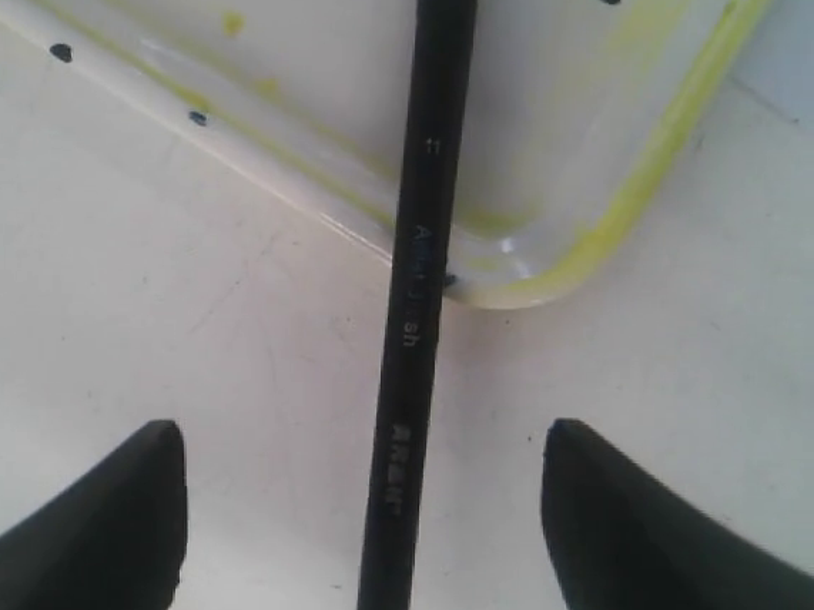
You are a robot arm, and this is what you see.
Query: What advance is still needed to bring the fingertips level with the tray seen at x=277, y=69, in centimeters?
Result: Around 7.7cm
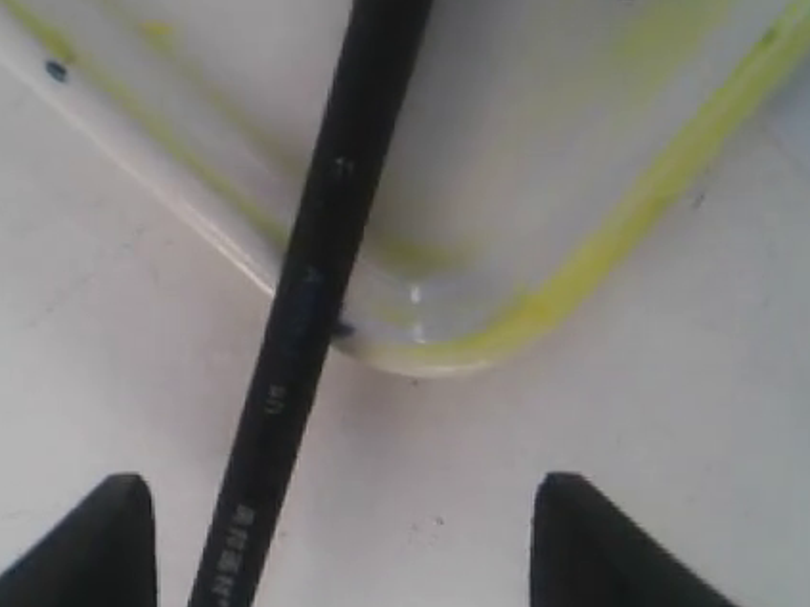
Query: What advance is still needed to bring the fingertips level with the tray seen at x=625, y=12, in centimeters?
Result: Around 7.9cm
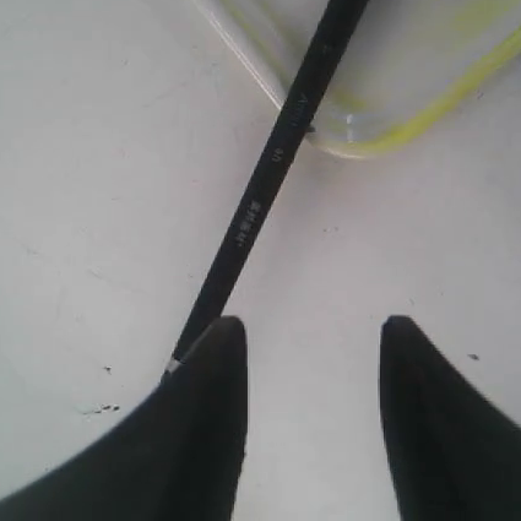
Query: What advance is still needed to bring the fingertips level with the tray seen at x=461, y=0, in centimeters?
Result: Around 14.3cm
